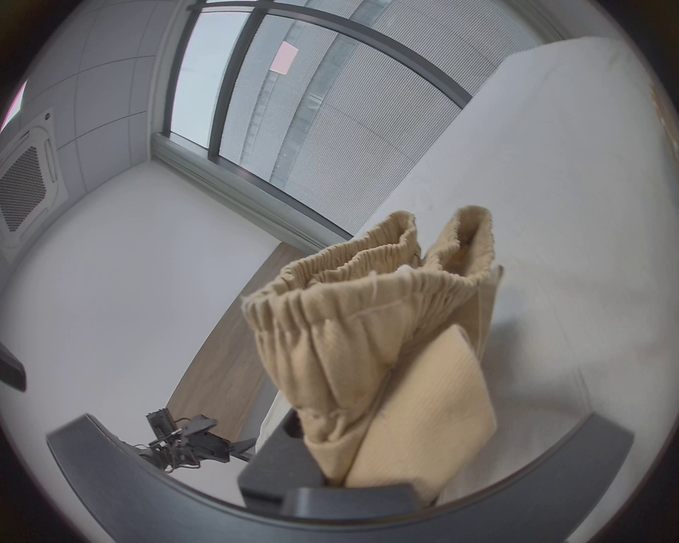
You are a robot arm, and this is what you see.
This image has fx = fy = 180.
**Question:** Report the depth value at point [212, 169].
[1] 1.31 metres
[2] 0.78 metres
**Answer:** 1

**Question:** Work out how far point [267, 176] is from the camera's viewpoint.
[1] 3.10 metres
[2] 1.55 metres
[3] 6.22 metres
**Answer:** 2

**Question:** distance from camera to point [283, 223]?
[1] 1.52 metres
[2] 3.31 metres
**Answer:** 1

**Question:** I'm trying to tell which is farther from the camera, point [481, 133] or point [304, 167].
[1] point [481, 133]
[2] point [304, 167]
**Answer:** 2

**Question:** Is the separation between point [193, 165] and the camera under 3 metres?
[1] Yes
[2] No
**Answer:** 1

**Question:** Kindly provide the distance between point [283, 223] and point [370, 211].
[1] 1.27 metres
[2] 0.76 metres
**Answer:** 2

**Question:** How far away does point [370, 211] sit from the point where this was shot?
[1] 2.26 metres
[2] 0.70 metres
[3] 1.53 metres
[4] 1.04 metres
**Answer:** 3

